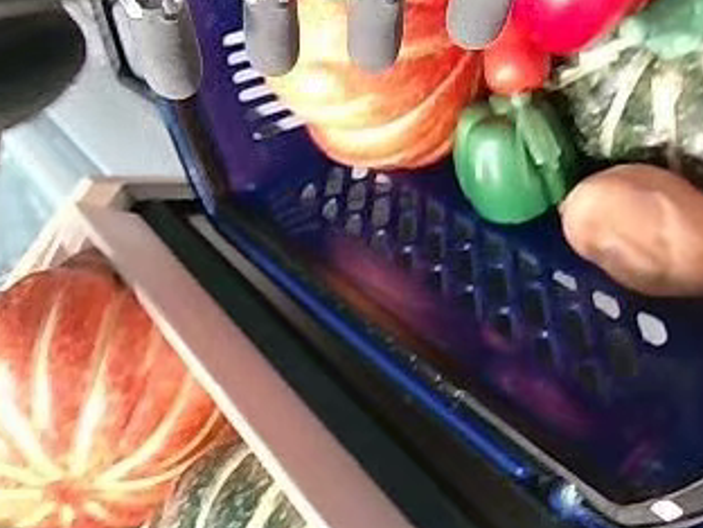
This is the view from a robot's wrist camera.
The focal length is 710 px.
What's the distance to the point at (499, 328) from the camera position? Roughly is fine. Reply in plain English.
About 0.44 meters.

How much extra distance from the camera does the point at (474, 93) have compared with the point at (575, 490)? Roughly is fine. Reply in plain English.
Estimated 0.13 meters.

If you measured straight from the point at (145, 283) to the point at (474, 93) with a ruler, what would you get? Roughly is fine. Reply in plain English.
Straight line: 0.25 meters.

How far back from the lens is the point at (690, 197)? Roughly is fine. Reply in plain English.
Somewhere near 0.42 meters.

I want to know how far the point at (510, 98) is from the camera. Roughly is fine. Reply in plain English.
It's 0.46 meters away.

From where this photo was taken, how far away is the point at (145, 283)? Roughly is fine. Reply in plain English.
It's about 0.46 meters away.

